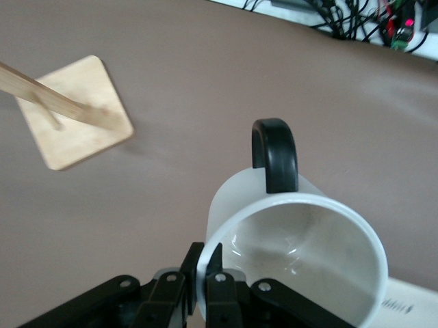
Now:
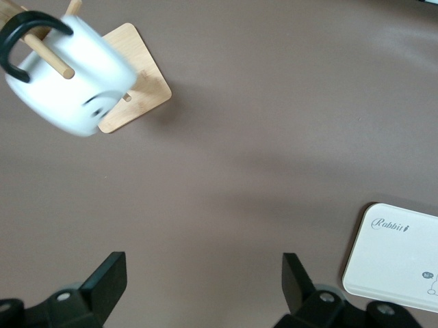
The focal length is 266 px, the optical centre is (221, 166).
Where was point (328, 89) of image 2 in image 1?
[309, 136]
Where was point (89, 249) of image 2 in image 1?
[12, 311]
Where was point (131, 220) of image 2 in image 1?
[70, 275]
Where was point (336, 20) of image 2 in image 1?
[317, 64]
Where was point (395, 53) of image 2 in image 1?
[384, 102]
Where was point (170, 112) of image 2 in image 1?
[129, 151]
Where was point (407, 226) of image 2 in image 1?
[410, 306]
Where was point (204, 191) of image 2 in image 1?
[162, 245]
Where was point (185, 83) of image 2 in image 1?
[149, 121]
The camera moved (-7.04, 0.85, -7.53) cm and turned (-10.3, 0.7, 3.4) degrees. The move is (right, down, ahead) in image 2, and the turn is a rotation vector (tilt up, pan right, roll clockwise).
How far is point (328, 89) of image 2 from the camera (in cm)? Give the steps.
In image 1: (309, 136)
Lens distortion: small
Without the rotation = (309, 136) rotated by (10.3, -0.7, -3.4) degrees = (305, 81)
Parallax in x = 305 - 328 = -23 px
Pixels from centre = 305 - 221 = 84 px
Depth = (focal length * move right - pixels from centre * move ahead) / parallax = (266 * (-7.04) - 84 * (-7.53)) / (-23) = (-1872.64 - (-632.52)) / (-23) = -1240.12 / (-23) = 53.9 cm
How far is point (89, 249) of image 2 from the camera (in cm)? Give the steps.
In image 1: (12, 311)
Lens distortion: small
Without the rotation = (12, 311) rotated by (10.3, -0.7, -3.4) degrees = (31, 266)
Parallax in x = 31 - 89 = -58 px
Pixels from centre = 31 - 221 = -190 px
Depth = (focal length * move right - pixels from centre * move ahead) / parallax = (266 * (-7.04) - (-190) * (-7.53)) / (-58) = (-1872.64 - 1430.7) / (-58) = -3303.34 / (-58) = 57.0 cm
